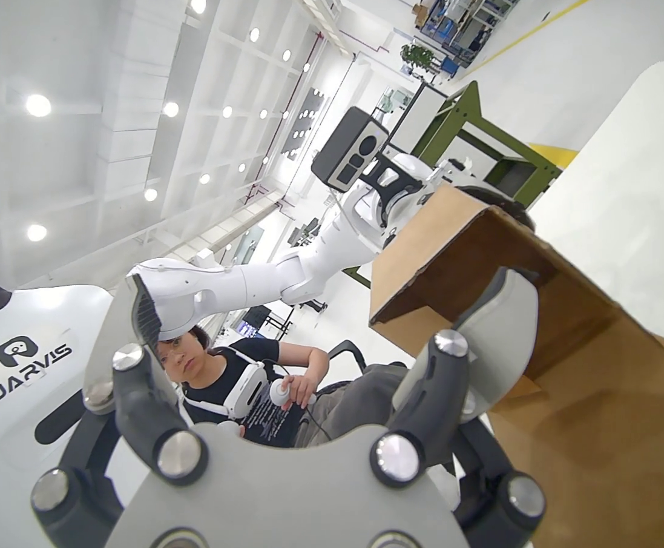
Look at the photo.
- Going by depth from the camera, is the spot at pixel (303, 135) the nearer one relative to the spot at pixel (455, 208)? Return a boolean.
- false
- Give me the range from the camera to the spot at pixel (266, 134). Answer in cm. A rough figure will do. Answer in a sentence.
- The spot at pixel (266, 134) is at a depth of 569 cm.
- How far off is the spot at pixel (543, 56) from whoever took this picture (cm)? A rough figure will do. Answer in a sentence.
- Looking through the camera, the spot at pixel (543, 56) is about 160 cm away.
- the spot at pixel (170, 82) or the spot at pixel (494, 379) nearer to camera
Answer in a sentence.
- The spot at pixel (170, 82) and the spot at pixel (494, 379) differ in depth, and the closer of them is the spot at pixel (494, 379).
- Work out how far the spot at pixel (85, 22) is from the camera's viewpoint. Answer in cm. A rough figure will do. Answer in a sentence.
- The spot at pixel (85, 22) lies at roughly 245 cm from the camera.
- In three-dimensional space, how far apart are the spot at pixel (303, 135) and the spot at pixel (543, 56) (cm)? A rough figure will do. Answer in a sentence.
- The direct distance between the spot at pixel (303, 135) and the spot at pixel (543, 56) works out to 454 cm.
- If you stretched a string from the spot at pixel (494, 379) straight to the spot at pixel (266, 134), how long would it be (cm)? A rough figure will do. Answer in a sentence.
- From the spot at pixel (494, 379) to the spot at pixel (266, 134) it is 649 cm.
